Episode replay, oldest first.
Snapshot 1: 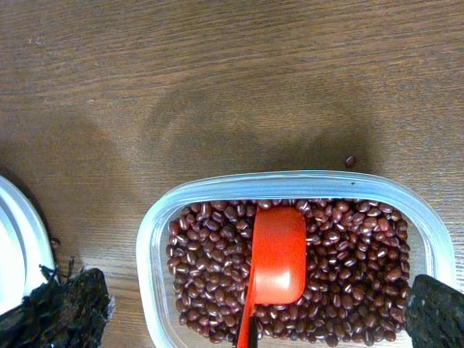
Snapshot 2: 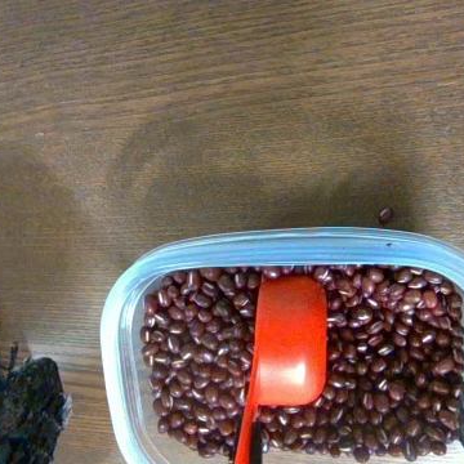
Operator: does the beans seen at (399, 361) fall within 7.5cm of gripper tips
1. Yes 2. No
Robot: 2.
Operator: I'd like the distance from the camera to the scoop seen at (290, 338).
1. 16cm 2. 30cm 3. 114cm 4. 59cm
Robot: 1.
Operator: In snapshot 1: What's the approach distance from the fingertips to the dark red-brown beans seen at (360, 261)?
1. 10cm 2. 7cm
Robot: 2.
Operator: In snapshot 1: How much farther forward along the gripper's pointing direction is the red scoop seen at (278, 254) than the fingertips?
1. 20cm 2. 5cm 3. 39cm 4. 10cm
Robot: 2.
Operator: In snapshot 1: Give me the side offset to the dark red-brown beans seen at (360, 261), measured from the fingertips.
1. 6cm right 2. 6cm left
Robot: 1.
